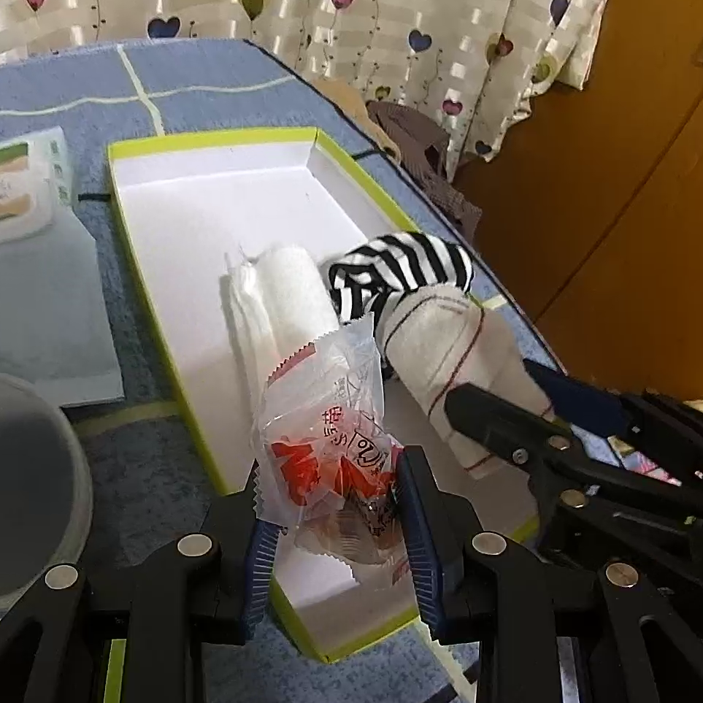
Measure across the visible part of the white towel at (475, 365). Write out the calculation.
Actual size: about 4.7 cm
Edges: (419, 404), (515, 338)
Size in the image = sqrt((515 - 419)^2 + (404 - 338)^2) = 116 px
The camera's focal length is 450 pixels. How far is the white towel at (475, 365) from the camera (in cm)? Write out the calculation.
Depth = focal length * actual size / size in the image = 450 * 4.7 / 116 = 18.2 cm
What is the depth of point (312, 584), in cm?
15.3
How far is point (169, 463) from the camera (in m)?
0.167
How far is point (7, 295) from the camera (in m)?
0.123
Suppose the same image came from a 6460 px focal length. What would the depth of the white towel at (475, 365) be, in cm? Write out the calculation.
Depth = focal length * actual size / size in the image = 6460 * 4.7 / 116 = 261.7 cm
